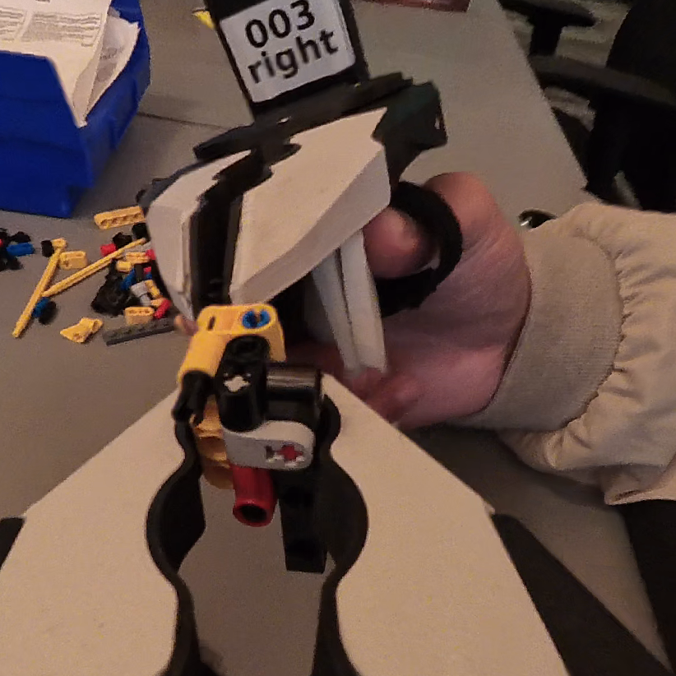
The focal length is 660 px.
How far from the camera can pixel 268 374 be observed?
4.23 inches

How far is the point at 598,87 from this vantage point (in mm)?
1010

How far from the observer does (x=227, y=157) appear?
220mm

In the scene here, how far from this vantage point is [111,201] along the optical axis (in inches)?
18.70

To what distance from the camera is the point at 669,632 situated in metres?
0.270

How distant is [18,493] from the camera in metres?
0.265

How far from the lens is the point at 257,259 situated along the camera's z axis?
0.127m

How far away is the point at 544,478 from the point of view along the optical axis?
1.105ft

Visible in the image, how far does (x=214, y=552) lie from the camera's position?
0.863 feet
